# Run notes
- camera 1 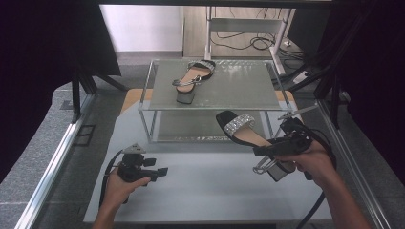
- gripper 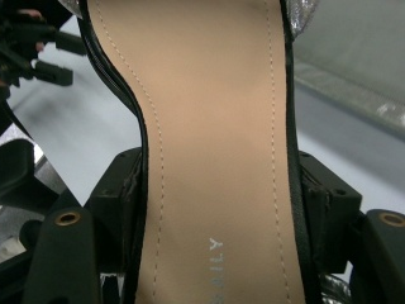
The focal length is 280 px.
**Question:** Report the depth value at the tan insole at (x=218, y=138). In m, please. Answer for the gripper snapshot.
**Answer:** 0.077 metres

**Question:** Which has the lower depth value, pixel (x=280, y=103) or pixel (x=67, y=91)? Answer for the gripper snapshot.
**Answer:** Pixel (x=280, y=103)

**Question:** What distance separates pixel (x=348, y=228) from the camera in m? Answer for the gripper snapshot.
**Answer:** 0.071 metres

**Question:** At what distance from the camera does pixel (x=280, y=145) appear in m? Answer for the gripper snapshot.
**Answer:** 0.077 metres

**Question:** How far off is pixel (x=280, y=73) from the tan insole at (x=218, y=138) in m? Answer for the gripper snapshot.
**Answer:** 0.027 metres

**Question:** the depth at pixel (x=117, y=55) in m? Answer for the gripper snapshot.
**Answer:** 0.078 metres

